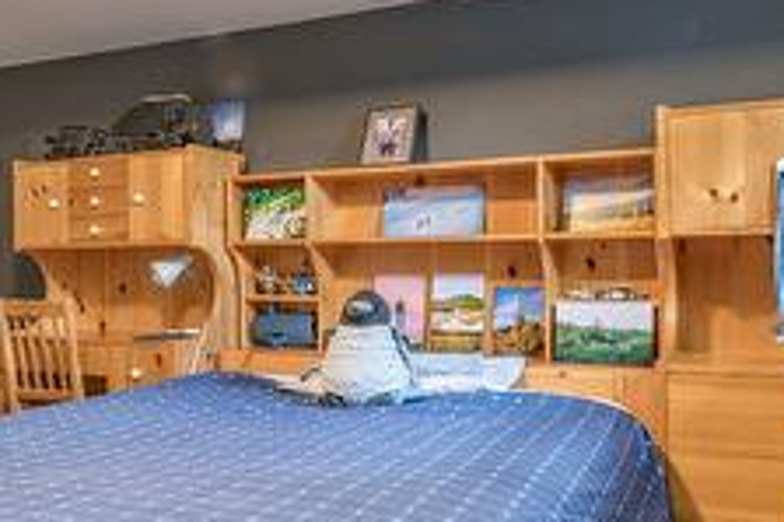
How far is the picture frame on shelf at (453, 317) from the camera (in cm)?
354.8
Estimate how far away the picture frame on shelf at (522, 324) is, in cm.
343.2
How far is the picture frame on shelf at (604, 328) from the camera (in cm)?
319.1
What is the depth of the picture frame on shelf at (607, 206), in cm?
326.6
